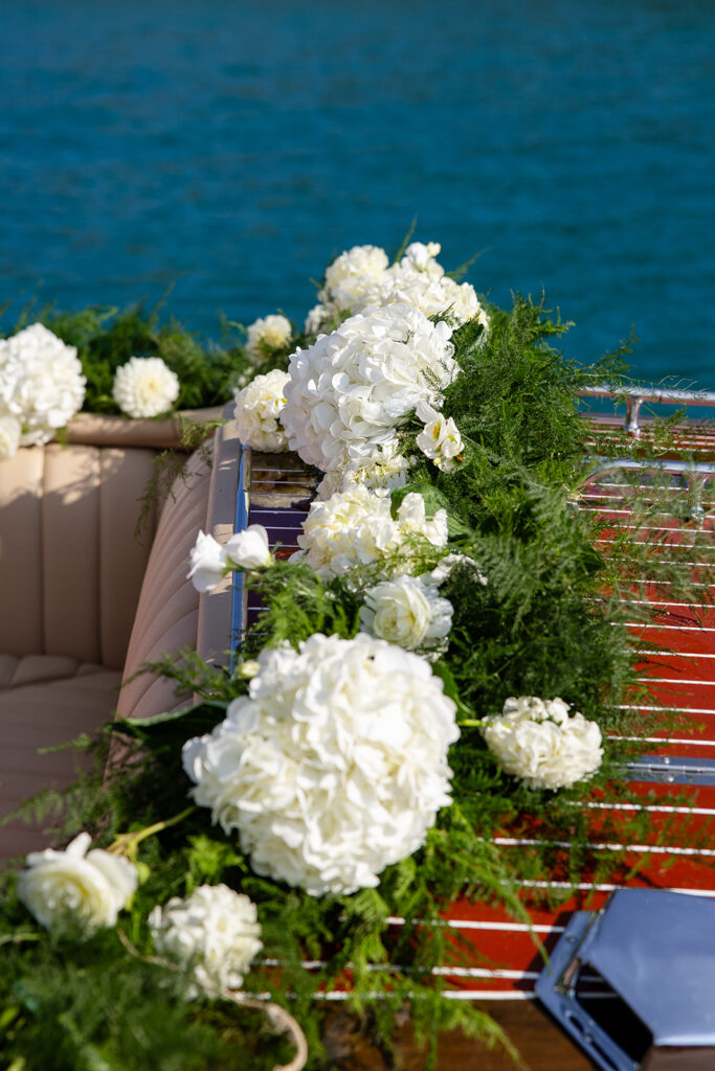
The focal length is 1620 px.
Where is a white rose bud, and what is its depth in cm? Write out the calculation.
Pixel: (76, 887)
Opposite edges: (17, 890), (136, 883)
Size in pixels = sqrt((136 - 17)^2 + (890 - 883)^2) = 119 px
True size ≈ 7.5 cm
Distance = focal length * true size / size in pixels = 1620 * 7.5 / 119 = 102.1 cm
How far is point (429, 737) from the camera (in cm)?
107.4
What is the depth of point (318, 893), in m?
1.075
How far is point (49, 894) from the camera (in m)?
1.021
